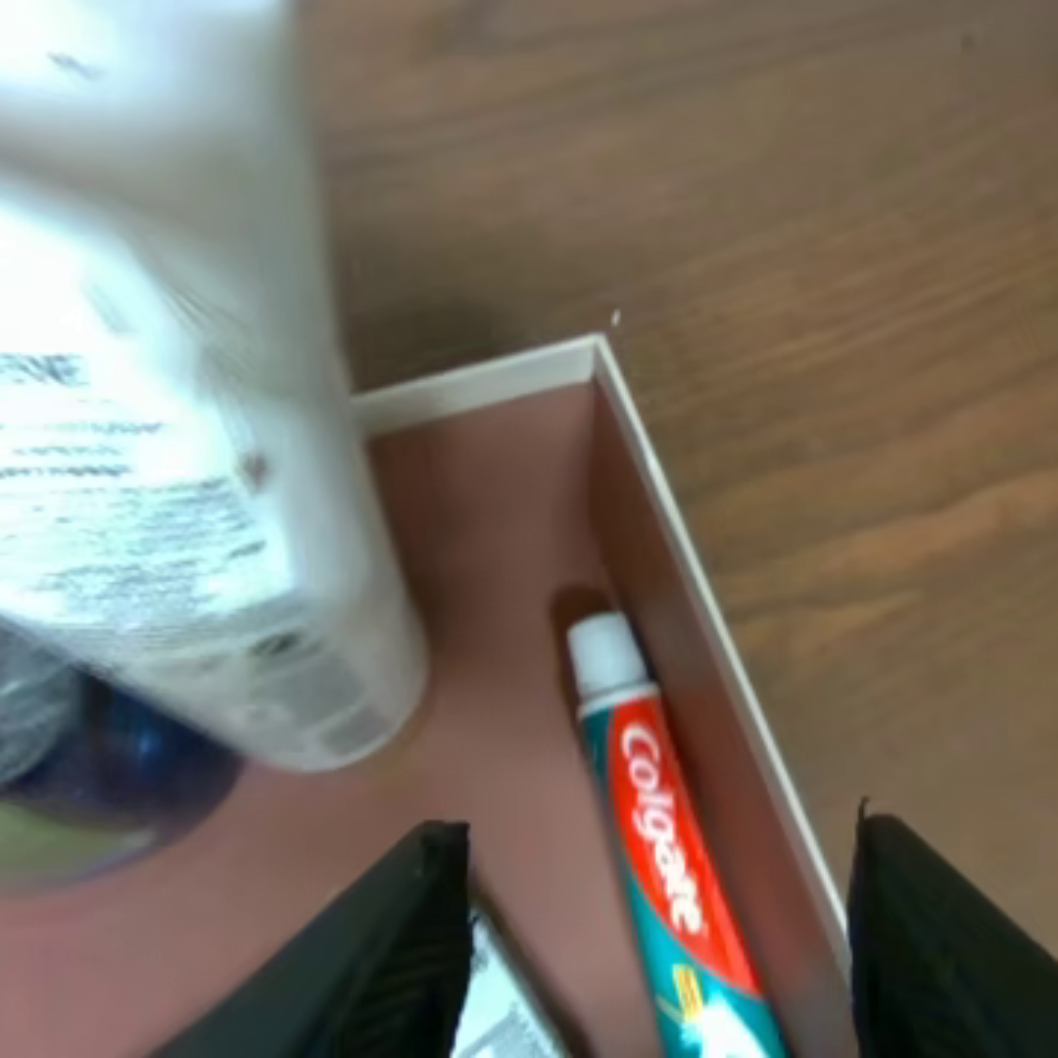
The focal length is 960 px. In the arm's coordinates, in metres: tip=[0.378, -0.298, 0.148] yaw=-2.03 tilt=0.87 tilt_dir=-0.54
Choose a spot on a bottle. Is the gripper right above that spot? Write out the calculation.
Bottle: pixel (54, 342)
Where the gripper would land: (572, 914)
Error right in the picture ~ -0.053 m
Error up in the picture ~ 0.040 m
Picture right, in the arm's axes = (cos(yaw), sin(yaw)) = (cos(-2.03), sin(-2.03)) = (-0.443, -0.896)
Picture up, in the arm's axes = (-sin(yaw), cos(yaw)) = (0.896, -0.443)
Move = error right * picture right + error up * picture up = -0.053 * (-0.443, -0.896) + 0.040 * (0.896, -0.443) = (0.059, 0.030) m
Target = tip + move = (0.378, -0.298) + (0.059, 0.030) = (0.437, -0.268) m
Distance to move = sqrt(0.059**2 + 0.030**2) = 0.066 m
Lined up (within 0.02 m)? 0.066 >= 0.02, so no
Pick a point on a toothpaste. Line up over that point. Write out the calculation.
Toothpaste: pixel (706, 997)
Where the gripper would land: (572, 914)
Error right in the picture ~ 0.030 m
Error up in the picture ~ -0.018 m
Picture right, in the arm's axes = (cos(yaw), sin(yaw)) = (cos(-2.03), sin(-2.03)) = (-0.443, -0.896)
Picture up, in the arm's axes = (-sin(yaw), cos(yaw)) = (0.896, -0.443)
Move = error right * picture right + error up * picture up = 0.030 * (-0.443, -0.896) + (-0.018) * (0.896, -0.443) = (-0.029, -0.019) m
Target = tip + move = (0.378, -0.298) + (-0.029, -0.019) = (0.349, -0.317) m
Distance to move = sqrt((-0.029)**2 + (-0.019)**2) = 0.035 m
Lined up before the move (within 0.02 m)? 0.035 >= 0.02, so no
